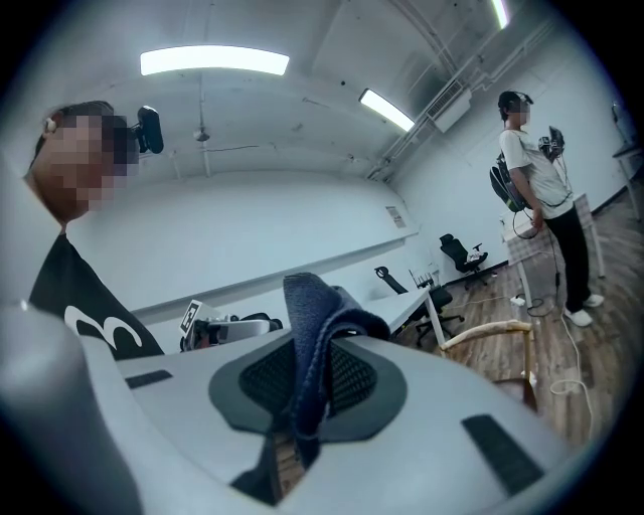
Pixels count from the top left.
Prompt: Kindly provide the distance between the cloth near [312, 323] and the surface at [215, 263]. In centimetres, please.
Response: The distance is about 158.4 cm.

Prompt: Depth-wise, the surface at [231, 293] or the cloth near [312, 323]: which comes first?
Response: The cloth near [312, 323] is in front.

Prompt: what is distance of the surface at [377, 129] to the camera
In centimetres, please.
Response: The depth is 213.3 cm.

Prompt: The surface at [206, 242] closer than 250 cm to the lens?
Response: Yes.

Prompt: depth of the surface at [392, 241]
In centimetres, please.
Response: Roughly 274.7 cm.

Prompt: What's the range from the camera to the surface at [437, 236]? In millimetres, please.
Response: I'd say 2891 mm.

